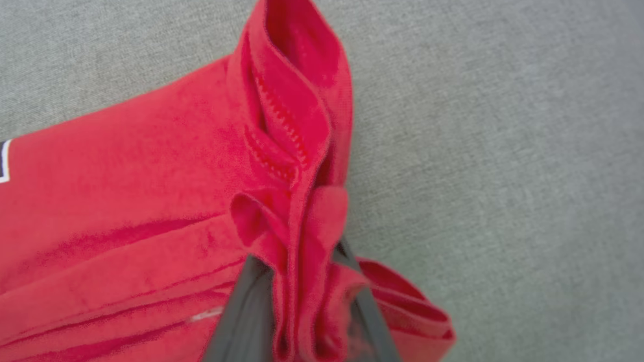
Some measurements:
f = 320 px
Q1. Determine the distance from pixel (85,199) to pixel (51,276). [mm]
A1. 31

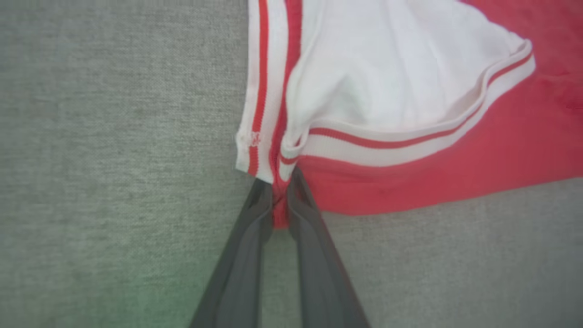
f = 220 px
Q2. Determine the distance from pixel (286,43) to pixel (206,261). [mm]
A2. 100

